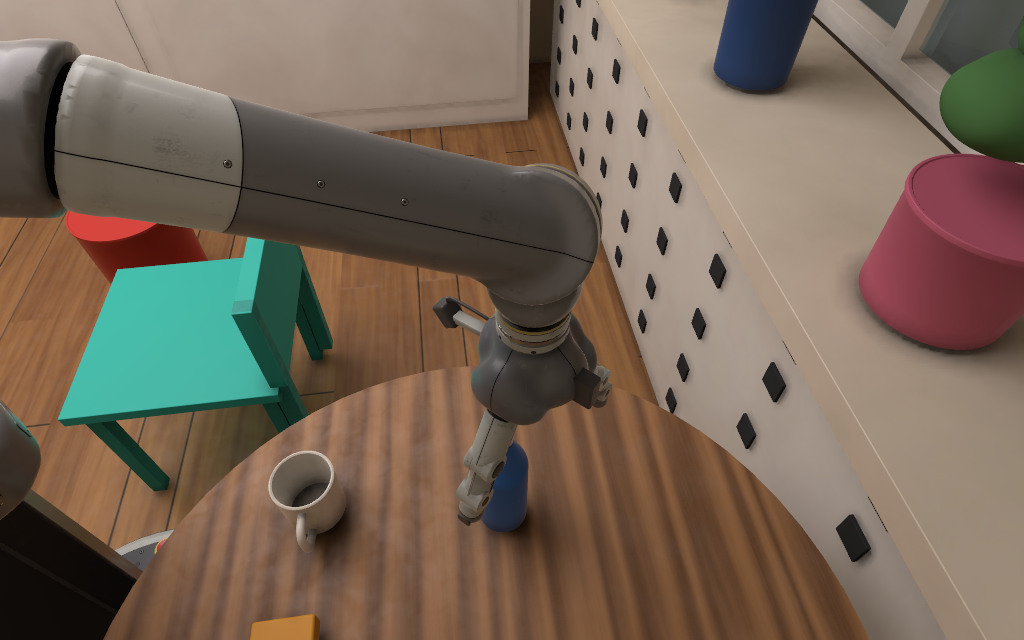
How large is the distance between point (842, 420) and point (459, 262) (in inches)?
26.98

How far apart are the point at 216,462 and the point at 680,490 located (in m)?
1.401

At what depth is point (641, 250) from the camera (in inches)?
74.12

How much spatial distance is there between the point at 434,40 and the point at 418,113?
35.0 centimetres

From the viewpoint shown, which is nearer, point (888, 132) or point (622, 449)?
point (622, 449)

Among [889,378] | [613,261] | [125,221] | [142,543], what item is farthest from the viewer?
[613,261]

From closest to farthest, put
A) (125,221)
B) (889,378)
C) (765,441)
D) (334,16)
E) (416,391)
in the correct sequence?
(889,378), (416,391), (765,441), (125,221), (334,16)

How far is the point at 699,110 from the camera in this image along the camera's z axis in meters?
1.294

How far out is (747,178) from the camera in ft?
3.739

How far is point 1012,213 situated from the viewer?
2.566ft

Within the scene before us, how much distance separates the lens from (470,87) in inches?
108.04

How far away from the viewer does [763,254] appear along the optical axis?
3.300 ft

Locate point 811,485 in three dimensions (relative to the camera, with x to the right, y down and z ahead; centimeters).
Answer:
(52.6, 29.1, 107.2)

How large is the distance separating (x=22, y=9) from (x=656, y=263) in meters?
2.497

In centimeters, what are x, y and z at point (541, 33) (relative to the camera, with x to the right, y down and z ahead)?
(15.3, -148.6, 316.7)

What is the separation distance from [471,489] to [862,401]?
572 millimetres

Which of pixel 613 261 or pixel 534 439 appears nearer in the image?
pixel 534 439

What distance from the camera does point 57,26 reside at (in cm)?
232.7

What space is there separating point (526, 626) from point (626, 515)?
20.3 centimetres

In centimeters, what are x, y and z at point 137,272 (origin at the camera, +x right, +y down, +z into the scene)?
(-101.7, -12.9, 165.8)

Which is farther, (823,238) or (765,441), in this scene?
(765,441)

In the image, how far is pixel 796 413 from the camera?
1.096 m

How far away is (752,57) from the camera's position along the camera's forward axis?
4.192ft
